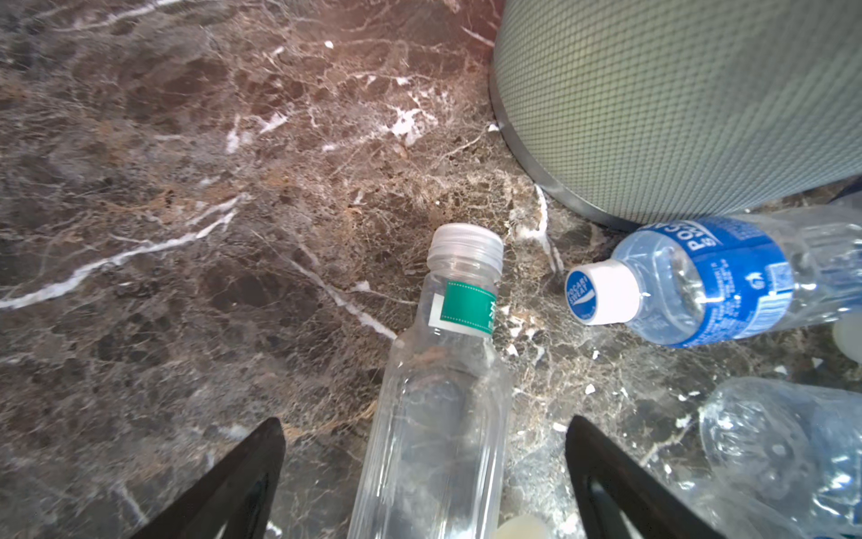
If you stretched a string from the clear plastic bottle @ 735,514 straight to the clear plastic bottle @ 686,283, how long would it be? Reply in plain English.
Just about 14.4 cm.
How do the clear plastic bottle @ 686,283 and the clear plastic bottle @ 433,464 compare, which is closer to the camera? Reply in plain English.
The clear plastic bottle @ 686,283 sits closer.
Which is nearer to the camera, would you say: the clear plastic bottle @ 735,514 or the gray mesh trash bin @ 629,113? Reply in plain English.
The gray mesh trash bin, by the look of it.
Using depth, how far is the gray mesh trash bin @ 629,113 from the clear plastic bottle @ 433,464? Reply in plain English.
Roughly 19.6 cm in a straight line.
